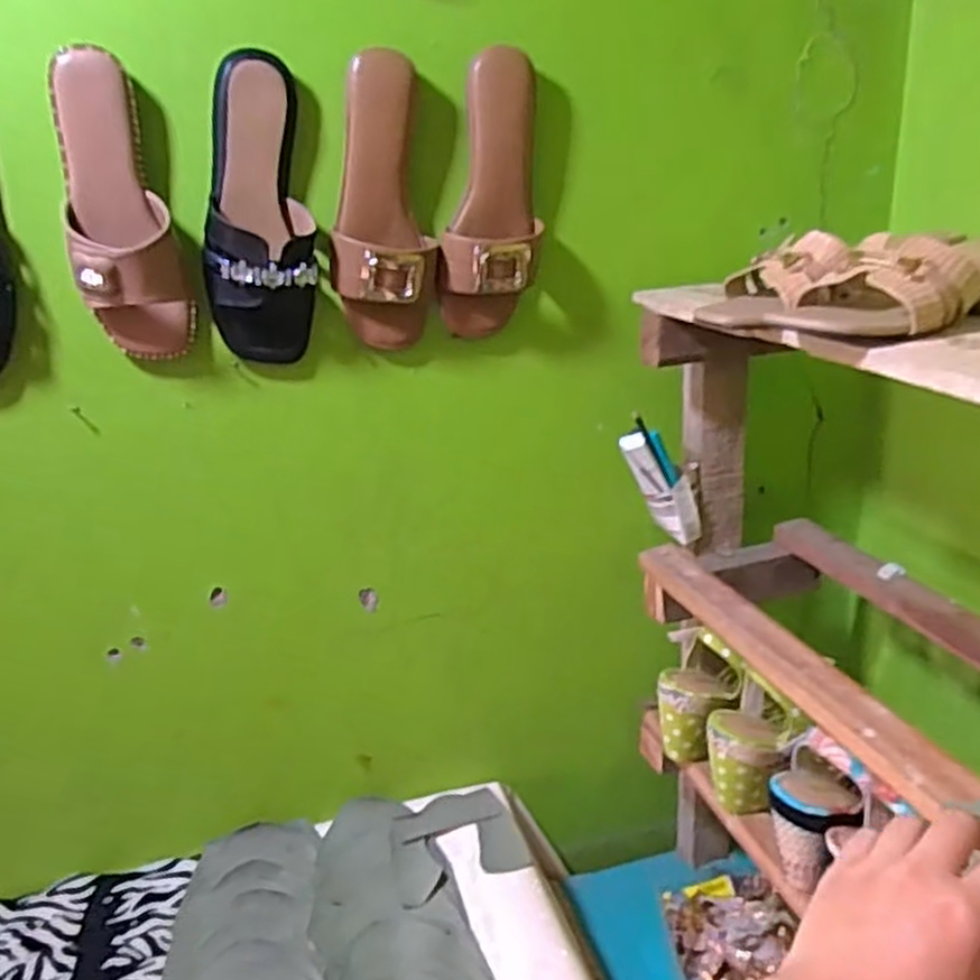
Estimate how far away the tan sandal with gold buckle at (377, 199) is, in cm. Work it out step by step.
Edges: (385, 47), (383, 350)
Real span: about 26.8 cm
Apparent span = sqrt((385 - 383)^2 + (350 - 47)^2) = 303 px
Focal length: about 850 px
Depth = focal length * real span / apparent span = 850 * 26.8 / 303 = 75.2 cm
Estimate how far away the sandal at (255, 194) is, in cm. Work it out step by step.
Edges: (261, 51), (259, 363)
Real span: about 26.7 cm
Apparent span = sqrt((261 - 259)^2 + (363 - 51)^2) = 312 px
Depth = focal length * real span / apparent span = 850 * 26.7 / 312 = 72.7 cm
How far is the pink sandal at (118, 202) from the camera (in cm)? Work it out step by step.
Edges: (66, 46), (154, 360)
Real span: about 26.5 cm
Apparent span = sqrt((154 - 66)^2 + (360 - 46)^2) = 326 px
Depth = focal length * real span / apparent span = 850 * 26.5 / 326 = 69.1 cm
